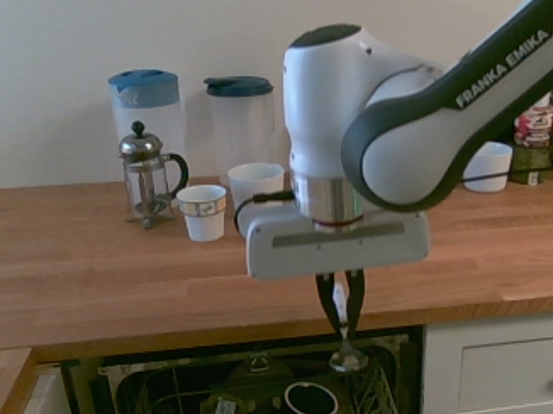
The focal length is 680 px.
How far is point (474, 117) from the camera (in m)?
0.521
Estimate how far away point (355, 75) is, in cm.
60.9
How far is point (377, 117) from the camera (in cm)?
54.5
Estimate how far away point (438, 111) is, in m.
0.521
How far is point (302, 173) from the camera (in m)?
0.658
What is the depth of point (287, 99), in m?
0.629
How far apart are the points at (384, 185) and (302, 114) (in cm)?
12.8
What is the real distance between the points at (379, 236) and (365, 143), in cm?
19.3
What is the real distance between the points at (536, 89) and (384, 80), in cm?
15.9
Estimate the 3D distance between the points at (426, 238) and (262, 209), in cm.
17.6
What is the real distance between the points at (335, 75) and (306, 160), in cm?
8.9
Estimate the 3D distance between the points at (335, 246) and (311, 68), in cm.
19.7
